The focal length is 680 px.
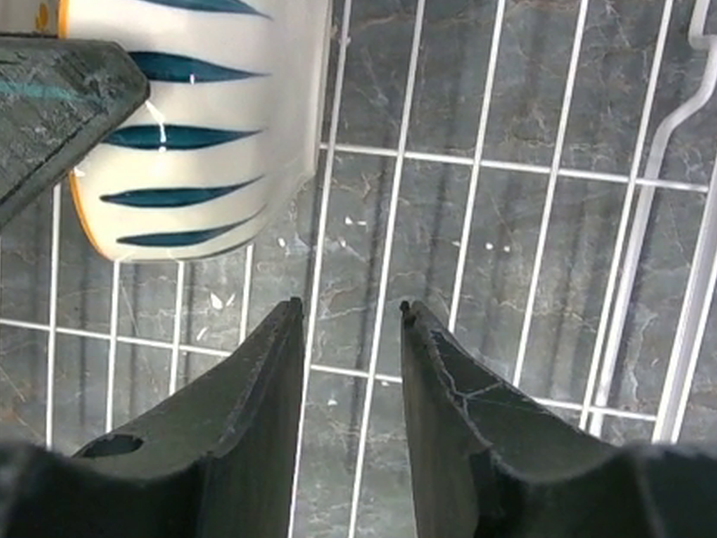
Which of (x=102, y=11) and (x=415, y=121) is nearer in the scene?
(x=102, y=11)

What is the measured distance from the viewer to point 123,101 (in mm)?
133

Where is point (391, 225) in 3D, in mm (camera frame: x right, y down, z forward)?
(14, -19, 289)

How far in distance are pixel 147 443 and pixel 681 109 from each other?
0.749 feet

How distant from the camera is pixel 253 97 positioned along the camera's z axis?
155 millimetres

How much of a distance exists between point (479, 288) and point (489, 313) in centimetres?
1.2

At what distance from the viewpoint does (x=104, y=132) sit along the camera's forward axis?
0.134 metres

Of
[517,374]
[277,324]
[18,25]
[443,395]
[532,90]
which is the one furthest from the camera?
[517,374]

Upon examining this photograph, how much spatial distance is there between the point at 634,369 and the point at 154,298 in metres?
0.216

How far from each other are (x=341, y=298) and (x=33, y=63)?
189 millimetres

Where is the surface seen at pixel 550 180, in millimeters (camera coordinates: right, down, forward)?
(78, -36, 272)

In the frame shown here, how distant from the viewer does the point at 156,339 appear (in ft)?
1.044

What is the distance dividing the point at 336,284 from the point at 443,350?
19.0cm

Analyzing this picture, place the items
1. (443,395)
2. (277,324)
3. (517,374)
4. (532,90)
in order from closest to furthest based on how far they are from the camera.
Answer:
(443,395) < (277,324) < (532,90) < (517,374)

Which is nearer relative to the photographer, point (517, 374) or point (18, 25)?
point (18, 25)

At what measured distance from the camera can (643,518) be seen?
0.034m

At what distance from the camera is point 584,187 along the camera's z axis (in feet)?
0.901

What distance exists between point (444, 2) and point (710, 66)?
0.102m

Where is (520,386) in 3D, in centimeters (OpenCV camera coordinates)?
(7.1, 5.1, 29.7)

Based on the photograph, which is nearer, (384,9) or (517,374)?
(384,9)

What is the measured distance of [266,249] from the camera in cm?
30.1

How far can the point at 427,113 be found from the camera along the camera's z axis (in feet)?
0.910

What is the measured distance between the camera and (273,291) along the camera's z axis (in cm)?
30.4
